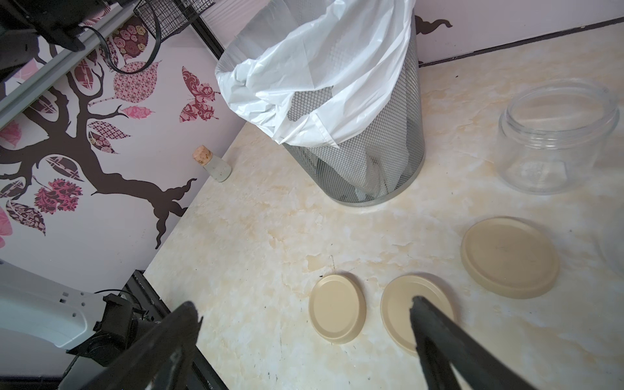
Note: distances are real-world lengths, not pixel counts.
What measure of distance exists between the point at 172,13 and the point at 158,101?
0.846 ft

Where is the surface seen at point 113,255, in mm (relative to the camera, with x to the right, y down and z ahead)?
(-574, 191, 657)

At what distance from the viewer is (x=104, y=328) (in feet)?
1.217

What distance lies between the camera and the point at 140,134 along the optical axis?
680 millimetres

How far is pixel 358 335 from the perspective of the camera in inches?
11.80

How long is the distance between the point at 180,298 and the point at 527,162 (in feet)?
2.213

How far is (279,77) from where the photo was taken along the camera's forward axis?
19.9 cm

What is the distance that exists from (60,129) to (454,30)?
97.8 centimetres

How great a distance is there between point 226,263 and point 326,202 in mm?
266

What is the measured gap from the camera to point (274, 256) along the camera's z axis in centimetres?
44.3

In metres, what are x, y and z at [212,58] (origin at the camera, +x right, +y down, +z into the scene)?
(-0.344, -0.452, 0.817)

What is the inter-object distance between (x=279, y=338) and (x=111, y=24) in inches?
32.30

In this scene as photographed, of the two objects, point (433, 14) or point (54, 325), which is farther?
point (433, 14)

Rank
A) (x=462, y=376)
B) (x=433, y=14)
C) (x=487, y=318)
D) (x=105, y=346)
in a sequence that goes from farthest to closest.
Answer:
(x=433, y=14) > (x=105, y=346) > (x=487, y=318) > (x=462, y=376)

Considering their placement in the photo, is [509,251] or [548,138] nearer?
[548,138]

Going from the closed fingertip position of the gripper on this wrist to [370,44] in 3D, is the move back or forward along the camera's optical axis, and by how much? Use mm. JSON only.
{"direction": "forward", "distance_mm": 98}

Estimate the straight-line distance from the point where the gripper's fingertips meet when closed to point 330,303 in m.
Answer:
0.260

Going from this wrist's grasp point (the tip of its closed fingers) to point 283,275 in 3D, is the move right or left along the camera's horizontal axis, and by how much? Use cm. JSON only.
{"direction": "left", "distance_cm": 3.9}

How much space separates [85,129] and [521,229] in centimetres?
92.8

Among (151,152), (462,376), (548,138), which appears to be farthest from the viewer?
(151,152)

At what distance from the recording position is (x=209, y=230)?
0.609m

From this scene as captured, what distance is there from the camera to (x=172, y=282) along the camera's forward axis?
22.35 inches

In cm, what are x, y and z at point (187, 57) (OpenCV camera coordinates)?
(-40.3, -42.0, 75.4)

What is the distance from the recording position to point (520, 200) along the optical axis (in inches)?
11.32

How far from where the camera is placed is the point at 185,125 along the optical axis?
0.772 m

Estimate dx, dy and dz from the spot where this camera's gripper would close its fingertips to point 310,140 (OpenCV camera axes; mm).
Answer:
(6, -99, 147)

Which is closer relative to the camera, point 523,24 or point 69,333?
point 69,333
